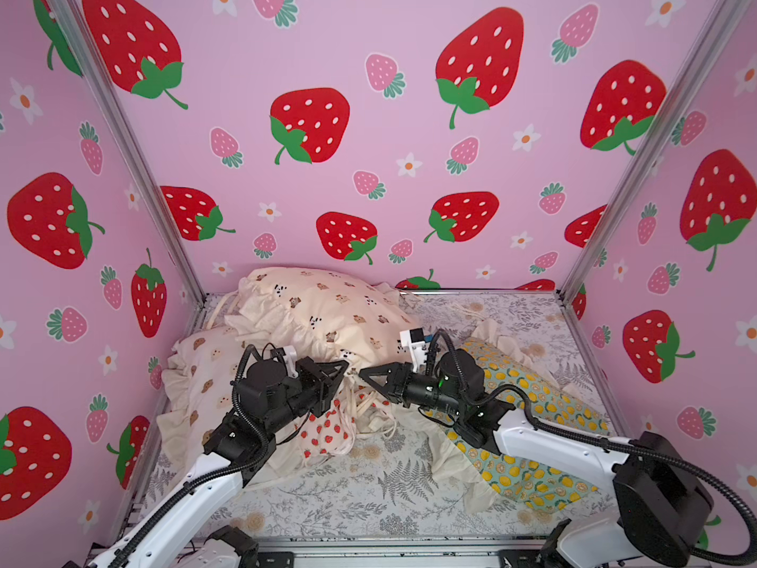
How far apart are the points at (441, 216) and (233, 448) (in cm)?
82.5
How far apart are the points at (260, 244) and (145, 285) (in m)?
0.327
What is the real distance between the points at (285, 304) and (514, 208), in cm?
67.4
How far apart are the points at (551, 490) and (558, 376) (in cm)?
37.0
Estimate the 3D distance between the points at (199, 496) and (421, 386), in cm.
38.4
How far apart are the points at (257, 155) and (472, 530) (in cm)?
98.4
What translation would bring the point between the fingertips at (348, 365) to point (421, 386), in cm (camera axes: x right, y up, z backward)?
13.1, -3.2, 5.5
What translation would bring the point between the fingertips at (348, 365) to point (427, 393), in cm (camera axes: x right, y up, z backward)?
14.1, -4.4, 6.1
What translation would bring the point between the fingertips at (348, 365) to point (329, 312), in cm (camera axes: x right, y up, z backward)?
-4.7, 10.9, -12.0
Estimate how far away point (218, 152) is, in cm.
92.8
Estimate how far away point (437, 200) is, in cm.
104.2
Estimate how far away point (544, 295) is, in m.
1.260
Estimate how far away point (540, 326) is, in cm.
116.3
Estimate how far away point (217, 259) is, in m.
1.164
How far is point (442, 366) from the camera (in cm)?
62.3
